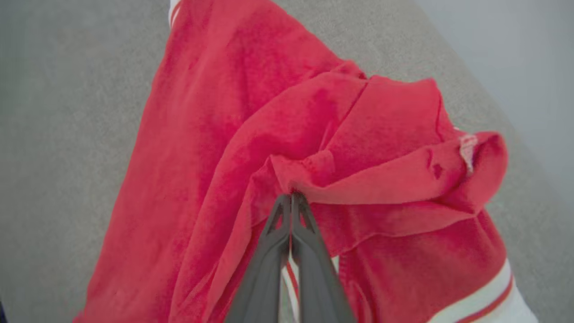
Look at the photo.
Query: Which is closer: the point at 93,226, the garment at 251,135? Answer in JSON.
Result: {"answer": "garment at 251,135"}
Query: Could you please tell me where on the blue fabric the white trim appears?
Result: The fabric is actually red rather than blue, and white trim appears along some of its edges.
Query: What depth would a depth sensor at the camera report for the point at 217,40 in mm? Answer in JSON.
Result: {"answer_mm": 157}
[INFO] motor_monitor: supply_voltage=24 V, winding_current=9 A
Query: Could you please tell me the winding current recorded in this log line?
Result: 9 A
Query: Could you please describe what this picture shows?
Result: A dark two-fingered gripper is positioned over a crumpled red cloth with white trim, which lies on a grey surface.
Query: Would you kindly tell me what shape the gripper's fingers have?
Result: They are long and narrow, tapering towards their tips.
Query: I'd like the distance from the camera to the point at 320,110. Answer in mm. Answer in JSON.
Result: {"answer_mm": 136}
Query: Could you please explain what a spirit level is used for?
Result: A spirit level is used to check whether a surface is perfectly horizontal or vertical.
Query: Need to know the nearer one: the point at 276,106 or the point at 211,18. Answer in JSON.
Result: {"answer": "point at 276,106"}
